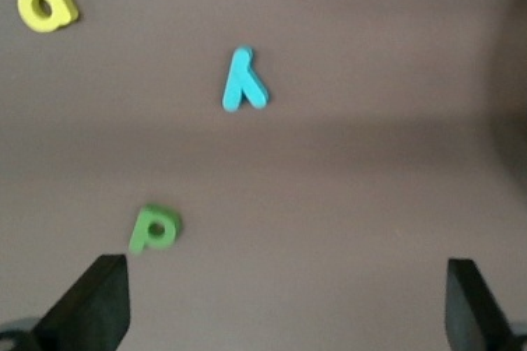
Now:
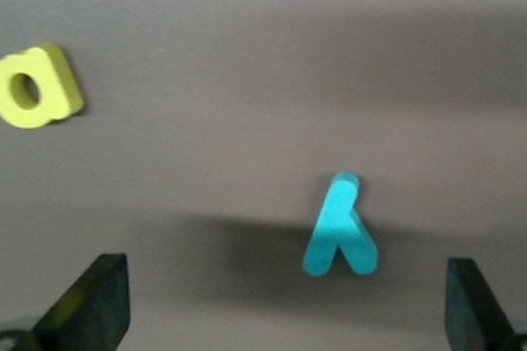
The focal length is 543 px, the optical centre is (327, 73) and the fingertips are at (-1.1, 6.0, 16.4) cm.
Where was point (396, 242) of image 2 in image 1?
[279, 87]
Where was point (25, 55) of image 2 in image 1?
out of view
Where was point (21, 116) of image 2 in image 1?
[40, 24]
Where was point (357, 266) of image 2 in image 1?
[254, 102]
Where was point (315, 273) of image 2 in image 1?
[229, 109]
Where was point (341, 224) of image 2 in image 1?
[243, 77]
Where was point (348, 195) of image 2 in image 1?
[245, 58]
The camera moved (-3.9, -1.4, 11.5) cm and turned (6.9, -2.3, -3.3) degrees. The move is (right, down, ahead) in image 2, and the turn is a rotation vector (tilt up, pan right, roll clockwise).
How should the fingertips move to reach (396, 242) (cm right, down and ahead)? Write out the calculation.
Match in image 1: (279, 87)
Lens distortion: small
Without the rotation = (279, 87) rotated by (-6.9, 2.3, 3.3) degrees = (298, 151)
Disparity in x = 298 - 396 = -98 px
Pixels from centre = 298 - 327 = -29 px
Depth = (focal length · move right - pixels from centre · move ahead) / disparity = (543 · (-3.9) - (-29) · 11.5) / (-98) = (-2117.7 - (-333.5)) / (-98) = -1784.2 / (-98) = 18.2 cm
Right of the camera = (x - centre x) · depth / focal length = (396 - 327) · 18.2 / 543 = 2.3 cm
Down from the camera = (y - centre y) · depth / focal length = (242 - 73) · 18.2 / 543 = 5.7 cm
From the fingertips = (right, down, depth) - fingertips = (2.3, 5.7, 18.2) - (-1.1, 6.0, 16.4) = (3.4, -0.3, 1.8) cm
Would the fingertips close on that exact spot? no
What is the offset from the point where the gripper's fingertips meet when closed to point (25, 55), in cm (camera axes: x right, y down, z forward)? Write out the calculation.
Match in image 1: out of view, so can't triangulate
Depth ≈ 16.8 cm
Right of the camera = (x - centre x) · depth / focal length = (25 - 327) · 16.8 / 543 = -9.3 cm
Down from the camera = (y - centre y) · depth / focal length = (55 - 73) · 16.8 / 543 = -0.6 cm
From the fingertips = (right, down, depth) - fingertips = (-9.3, -0.6, 16.8) - (-1.1, 6.0, 16.4) = (-8.2, -6.6, 0.4) cm
Would the fingertips close on that exact spot? no
